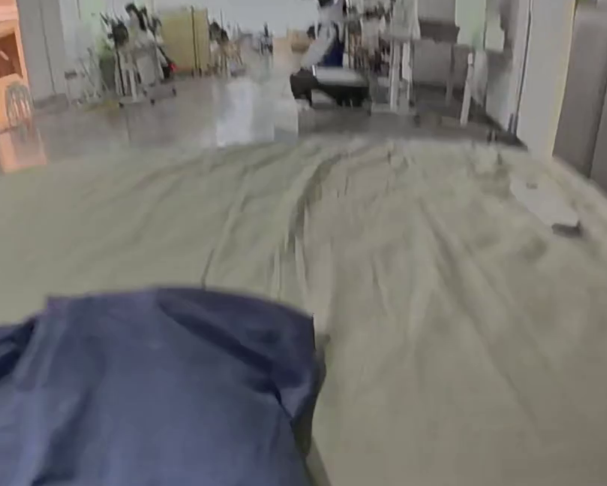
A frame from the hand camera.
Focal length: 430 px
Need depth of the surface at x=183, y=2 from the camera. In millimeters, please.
It's 6085 mm away.
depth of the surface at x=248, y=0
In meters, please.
Somewhere near 6.197 m.
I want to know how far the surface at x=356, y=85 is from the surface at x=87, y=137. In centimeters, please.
250.8 cm or so.
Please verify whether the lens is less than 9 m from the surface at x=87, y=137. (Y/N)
Y
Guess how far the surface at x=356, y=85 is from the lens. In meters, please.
Somewhere near 3.775 m.
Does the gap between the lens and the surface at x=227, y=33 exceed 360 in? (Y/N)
N
